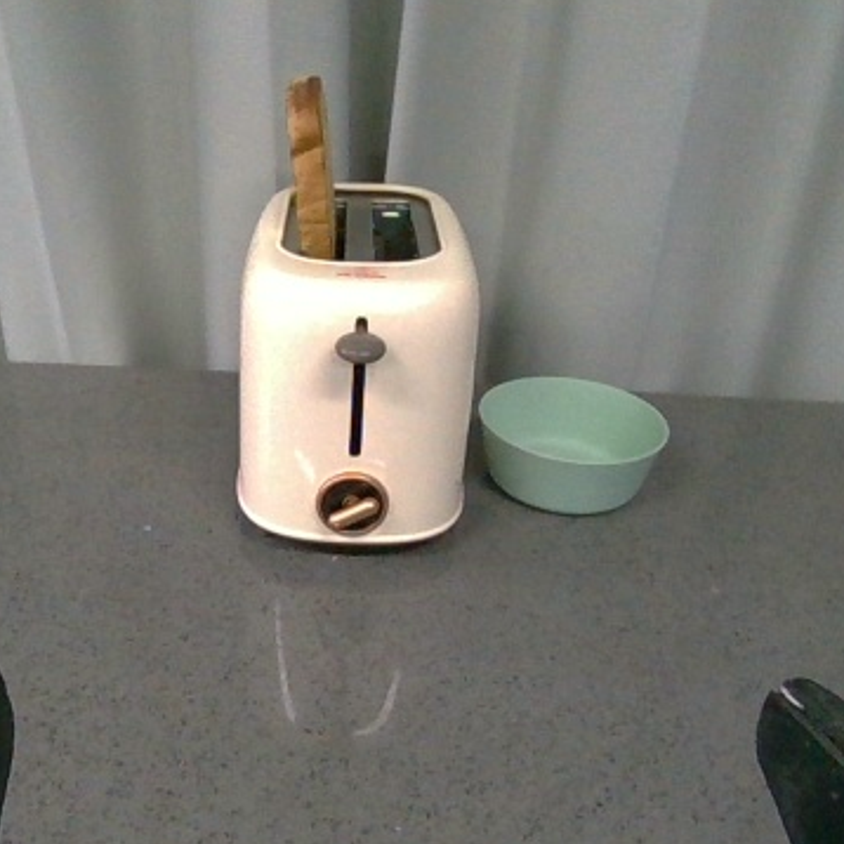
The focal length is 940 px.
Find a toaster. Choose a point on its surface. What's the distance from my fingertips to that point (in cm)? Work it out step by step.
Where the fingertips would meet: pixel (376, 707), depth ≈ 10.2 cm
Toaster: pixel (359, 340), depth ≈ 45.9 cm
Ahead = object depth − fingertip depth = 45.9 − 10.2 = 35.7 cm
Right of the fingertips ≈ 2.3 cm
Down from the fingertips ≈ -10.3 cm
Straight-line distance = √(ahead² + right² + down²) = √(35.7² + 2.3² + (-10.3)²) = 37.2 cm
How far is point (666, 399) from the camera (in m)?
0.750
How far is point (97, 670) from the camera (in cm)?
46.7
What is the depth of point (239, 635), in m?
0.491
